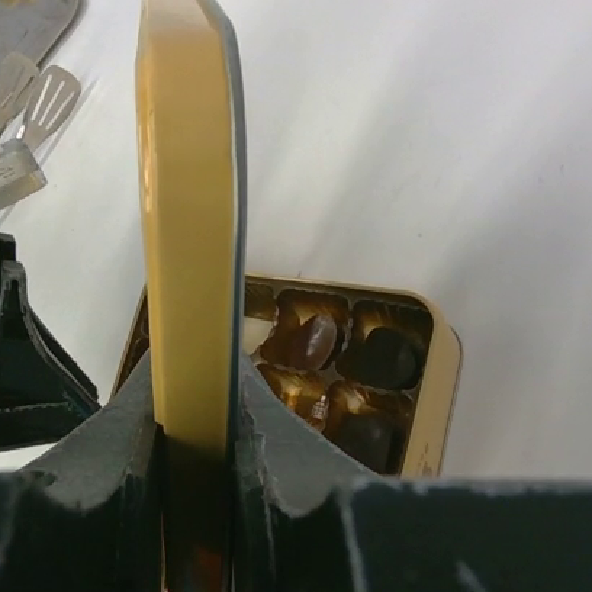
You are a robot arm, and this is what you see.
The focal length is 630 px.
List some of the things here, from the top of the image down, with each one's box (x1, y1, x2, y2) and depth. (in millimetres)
chocolate candy: [284, 315, 338, 370]; 335 mm
chocolate candy: [348, 326, 422, 390]; 309 mm

